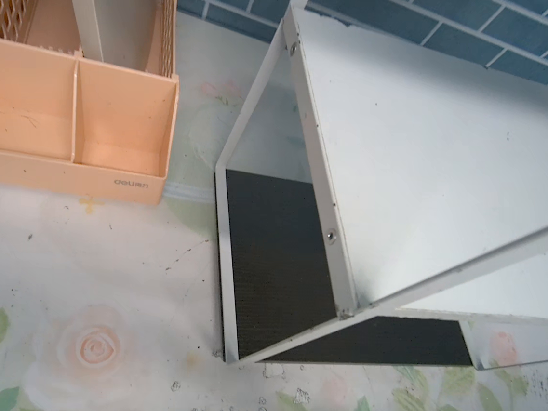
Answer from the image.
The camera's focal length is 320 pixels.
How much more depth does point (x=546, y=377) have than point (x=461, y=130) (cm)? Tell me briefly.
Roughly 20.2 centimeters farther from the camera.

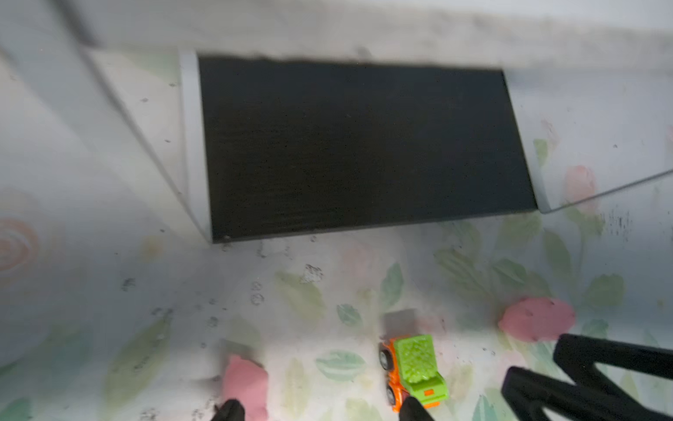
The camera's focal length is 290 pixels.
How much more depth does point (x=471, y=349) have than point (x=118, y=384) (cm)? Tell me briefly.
Roughly 7.1 centimeters farther from the camera.

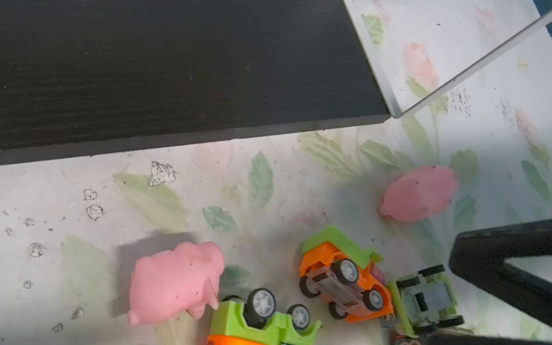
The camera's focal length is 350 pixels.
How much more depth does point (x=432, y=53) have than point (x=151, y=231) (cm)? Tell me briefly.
Roughly 23.2 centimeters farther from the camera.

